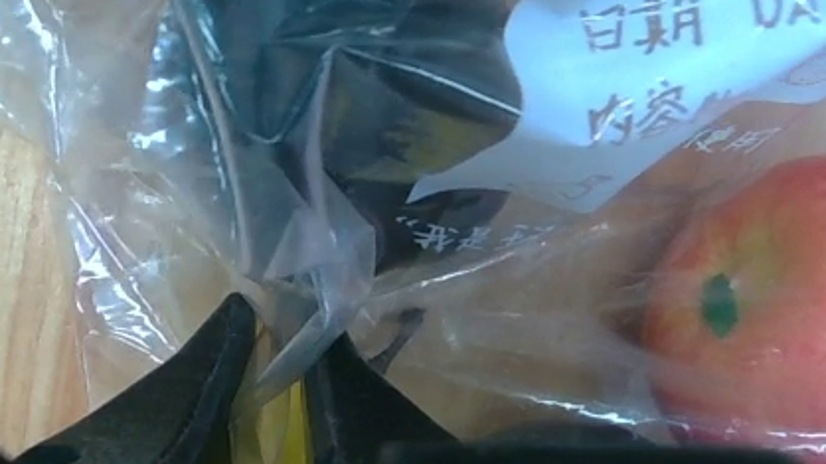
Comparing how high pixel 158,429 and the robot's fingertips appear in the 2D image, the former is lower.
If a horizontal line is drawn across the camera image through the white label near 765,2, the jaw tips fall below it.
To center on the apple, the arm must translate right.
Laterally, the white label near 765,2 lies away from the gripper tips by 58 mm to the right.
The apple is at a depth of 150 mm.
